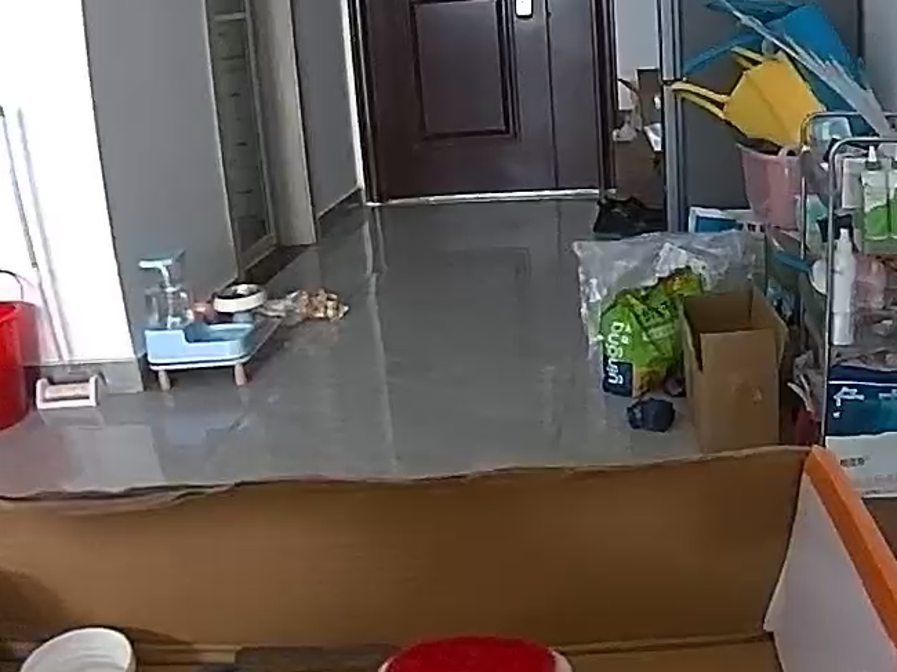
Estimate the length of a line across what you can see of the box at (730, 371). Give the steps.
Real size ~ 19.1 cm
Endpoints: (686, 373), (780, 369)
Size in the image = sqrt((780 - 686)**2 + (373 - 369)**2) = 94 px
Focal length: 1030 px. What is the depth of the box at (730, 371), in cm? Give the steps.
Distance from the camera = focal length * real size / size in the image = 1030 * 19.1 / 94 = 209.3 cm
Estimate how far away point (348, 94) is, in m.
4.32
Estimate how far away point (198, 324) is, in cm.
268.3
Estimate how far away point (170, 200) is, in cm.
282.3
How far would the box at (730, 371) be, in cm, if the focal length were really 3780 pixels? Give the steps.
Distance from the camera = focal length * real size / size in the image = 3780 * 19.1 / 94 = 768.1 cm
